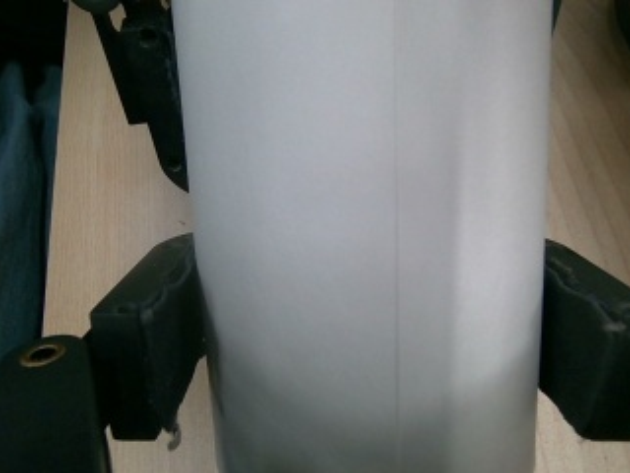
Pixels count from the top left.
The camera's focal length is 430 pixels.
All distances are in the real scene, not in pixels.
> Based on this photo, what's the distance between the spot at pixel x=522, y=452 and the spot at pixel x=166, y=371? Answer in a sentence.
It comes to 6.4 centimetres.
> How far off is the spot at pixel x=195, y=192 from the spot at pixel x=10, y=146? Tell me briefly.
Close to 18.0 centimetres.
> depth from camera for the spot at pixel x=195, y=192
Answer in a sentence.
It's about 7.4 centimetres away.
